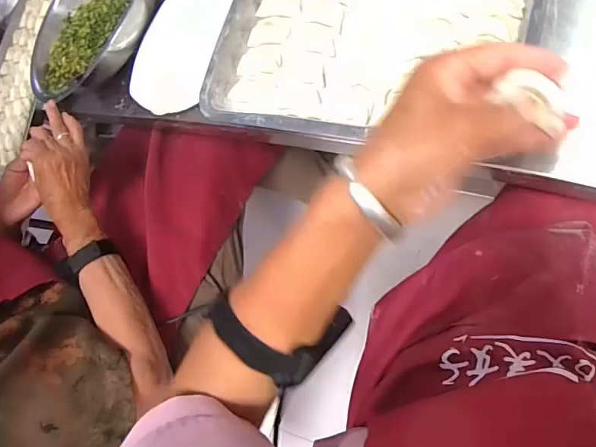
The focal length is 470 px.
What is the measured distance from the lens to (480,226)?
18.10 inches

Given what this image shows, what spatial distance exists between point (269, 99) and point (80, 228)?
0.890 ft

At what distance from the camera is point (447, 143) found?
8.87 inches

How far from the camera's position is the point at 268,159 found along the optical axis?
0.735 metres

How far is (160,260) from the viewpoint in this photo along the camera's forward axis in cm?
59.9

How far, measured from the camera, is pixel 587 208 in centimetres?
44.9

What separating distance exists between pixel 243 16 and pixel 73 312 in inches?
14.88

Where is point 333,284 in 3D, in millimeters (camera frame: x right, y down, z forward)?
(21, 35, 275)

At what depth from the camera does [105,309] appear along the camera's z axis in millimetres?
499

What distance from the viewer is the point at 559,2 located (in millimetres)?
379

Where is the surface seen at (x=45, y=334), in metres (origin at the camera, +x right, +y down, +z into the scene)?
(-0.280, 0.108, 0.445)

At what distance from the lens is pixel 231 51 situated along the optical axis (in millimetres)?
513

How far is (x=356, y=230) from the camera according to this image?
0.836ft

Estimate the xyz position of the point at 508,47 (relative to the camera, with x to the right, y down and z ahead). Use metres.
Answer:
(0.113, -0.103, 0.236)
